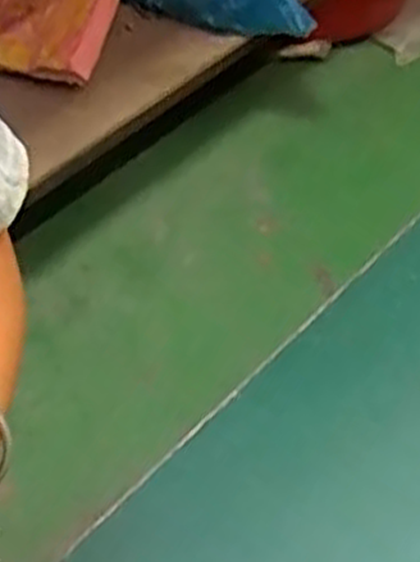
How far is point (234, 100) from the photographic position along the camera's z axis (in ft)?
4.93

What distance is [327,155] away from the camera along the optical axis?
1.48 metres

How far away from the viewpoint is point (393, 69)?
5.191 feet

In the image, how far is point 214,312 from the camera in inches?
50.80

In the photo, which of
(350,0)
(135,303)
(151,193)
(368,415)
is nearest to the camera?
(368,415)

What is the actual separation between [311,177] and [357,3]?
1.296ft

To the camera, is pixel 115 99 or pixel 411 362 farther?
pixel 115 99

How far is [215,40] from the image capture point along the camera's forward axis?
127.9cm

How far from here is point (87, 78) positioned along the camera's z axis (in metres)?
1.25

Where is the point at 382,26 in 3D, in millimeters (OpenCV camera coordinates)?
(302, -444, 1626)

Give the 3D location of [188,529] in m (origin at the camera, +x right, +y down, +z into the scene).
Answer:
(-0.009, 0.108, 0.384)

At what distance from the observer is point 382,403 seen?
1.417 ft

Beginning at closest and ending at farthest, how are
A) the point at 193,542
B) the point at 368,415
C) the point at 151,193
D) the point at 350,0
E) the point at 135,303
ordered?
the point at 193,542 < the point at 368,415 < the point at 135,303 < the point at 151,193 < the point at 350,0

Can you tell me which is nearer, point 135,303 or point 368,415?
point 368,415

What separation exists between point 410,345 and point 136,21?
0.99 m

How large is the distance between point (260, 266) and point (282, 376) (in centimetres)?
92.9

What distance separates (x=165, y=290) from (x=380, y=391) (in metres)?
0.89

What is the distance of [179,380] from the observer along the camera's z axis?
1.25 meters

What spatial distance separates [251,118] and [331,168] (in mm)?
153

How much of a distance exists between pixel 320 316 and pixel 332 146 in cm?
106.9

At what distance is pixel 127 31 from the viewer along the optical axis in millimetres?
1331

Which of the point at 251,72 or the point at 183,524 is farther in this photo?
the point at 251,72

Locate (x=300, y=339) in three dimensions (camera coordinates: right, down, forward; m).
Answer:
(0.045, 0.029, 0.448)
